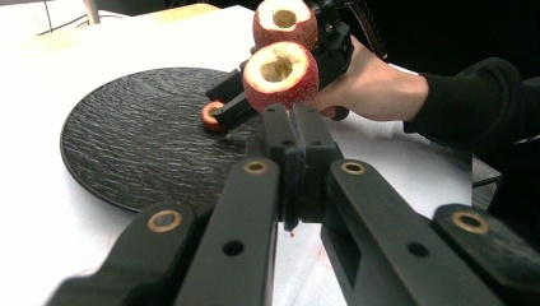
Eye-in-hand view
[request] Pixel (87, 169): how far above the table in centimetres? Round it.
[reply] 2
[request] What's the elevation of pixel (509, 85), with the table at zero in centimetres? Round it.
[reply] 9
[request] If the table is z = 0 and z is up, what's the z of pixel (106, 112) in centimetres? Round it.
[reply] 2
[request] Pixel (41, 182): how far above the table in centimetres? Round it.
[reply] 0
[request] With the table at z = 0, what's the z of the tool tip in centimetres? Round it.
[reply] 12
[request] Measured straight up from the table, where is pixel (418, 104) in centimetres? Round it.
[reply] 6
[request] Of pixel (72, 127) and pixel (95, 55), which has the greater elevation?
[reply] pixel (72, 127)
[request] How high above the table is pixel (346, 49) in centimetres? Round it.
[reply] 10
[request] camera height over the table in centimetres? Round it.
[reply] 18
